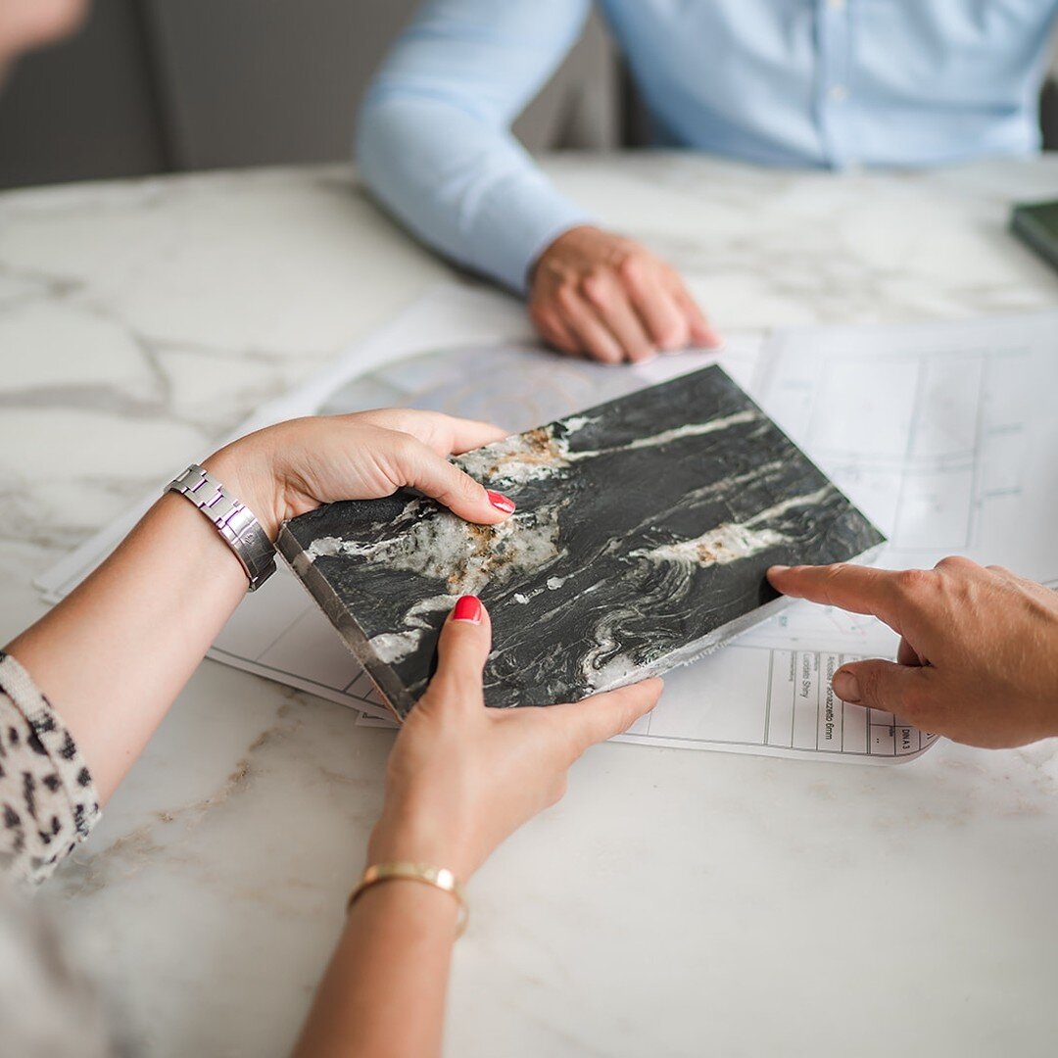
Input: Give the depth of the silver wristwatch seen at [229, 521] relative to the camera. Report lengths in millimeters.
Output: 774 mm
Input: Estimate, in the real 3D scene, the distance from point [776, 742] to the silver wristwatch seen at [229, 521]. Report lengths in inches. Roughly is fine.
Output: 11 in
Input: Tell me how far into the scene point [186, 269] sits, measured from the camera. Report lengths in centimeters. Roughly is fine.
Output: 114 cm
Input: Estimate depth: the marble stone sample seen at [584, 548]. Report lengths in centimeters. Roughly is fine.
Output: 79 cm
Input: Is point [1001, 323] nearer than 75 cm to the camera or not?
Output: No
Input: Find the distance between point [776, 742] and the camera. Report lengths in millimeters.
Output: 763 mm
